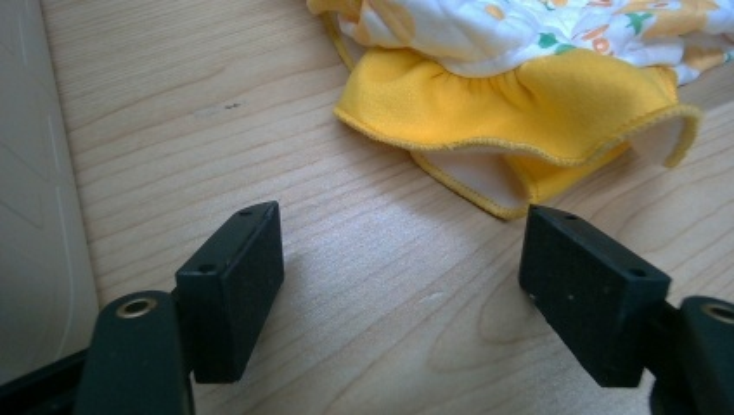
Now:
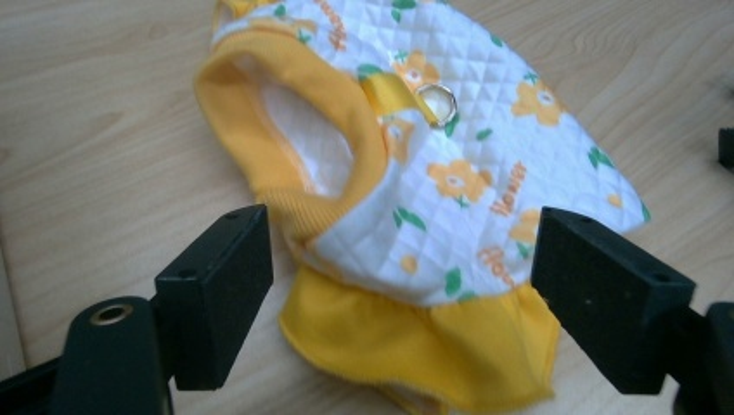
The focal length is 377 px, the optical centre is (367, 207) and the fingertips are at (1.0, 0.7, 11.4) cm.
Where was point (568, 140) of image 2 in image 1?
out of view
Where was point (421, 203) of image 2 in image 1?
out of view
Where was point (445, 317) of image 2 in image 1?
[541, 66]
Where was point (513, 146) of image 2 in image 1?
out of view
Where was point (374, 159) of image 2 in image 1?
out of view
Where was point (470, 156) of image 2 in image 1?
out of view
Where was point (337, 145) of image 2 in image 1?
out of view
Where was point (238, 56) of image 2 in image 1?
out of view
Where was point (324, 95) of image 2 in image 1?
out of view
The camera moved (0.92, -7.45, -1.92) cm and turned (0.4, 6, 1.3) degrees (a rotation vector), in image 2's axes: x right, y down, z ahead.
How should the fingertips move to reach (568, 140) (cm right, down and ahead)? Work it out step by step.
In image 1: out of view, so can't triangulate
Estimated depth ~ 17.3 cm
Right of the camera = (x - centre x) * depth / focal length = (568 - 367) * 17.3 / 377 = 9.2 cm
Down from the camera = (y - centre y) * depth / focal length = (140 - 207) * 17.3 / 377 = -3.1 cm
From the fingertips = (right, down, depth) - fingertips = (9.2, -3.1, 17.3) - (1.0, 0.7, 11.4) = (8.2, -3.8, 5.9) cm
Is that point where the fingertips would close? no
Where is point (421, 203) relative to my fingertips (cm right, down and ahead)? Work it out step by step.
In image 1: out of view, so can't triangulate
Estimated depth ~ 15.8 cm
Right of the camera = (x - centre x) * depth / focal length = (421 - 367) * 15.8 / 377 = 2.3 cm
Down from the camera = (y - centre y) * depth / focal length = (203 - 207) * 15.8 / 377 = -0.2 cm
From the fingertips = (right, down, depth) - fingertips = (2.3, -0.2, 15.8) - (1.0, 0.7, 11.4) = (1.3, -0.9, 4.4) cm
Is that point where the fingertips would close? no
